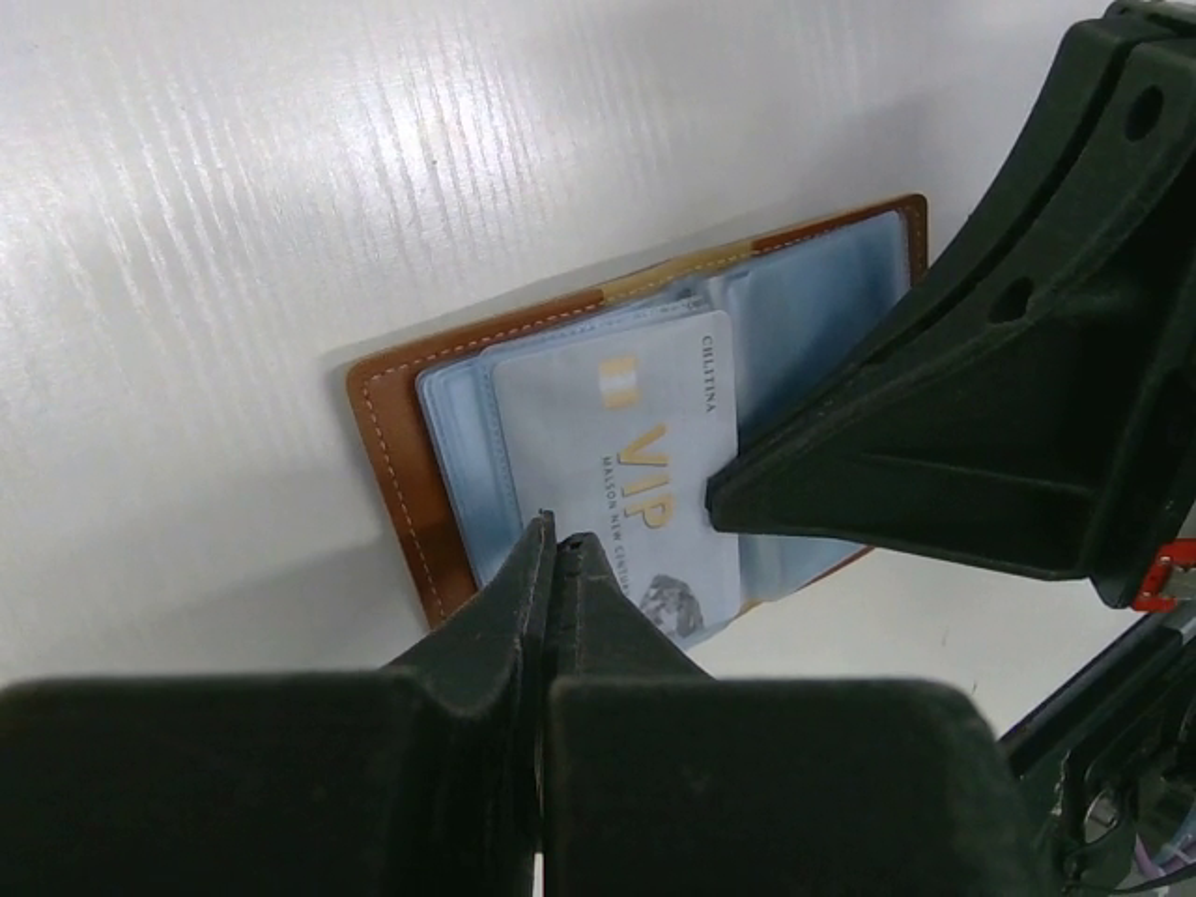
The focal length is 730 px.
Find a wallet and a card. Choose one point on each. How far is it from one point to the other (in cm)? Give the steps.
Wallet: pixel (804, 290), depth ≈ 18.1 cm
Card: pixel (617, 419), depth ≈ 16.2 cm
Difference in the image plane ≈ 5.7 cm
Depth difference = 18.1 − 16.2 = 1.9 cm
Total distance = √(difference in the image plane² + depth difference²) = √(5.7² + 1.9²) = 6.0 cm
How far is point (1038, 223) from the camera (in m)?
0.128
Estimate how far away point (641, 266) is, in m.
0.175
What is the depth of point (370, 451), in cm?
14.9
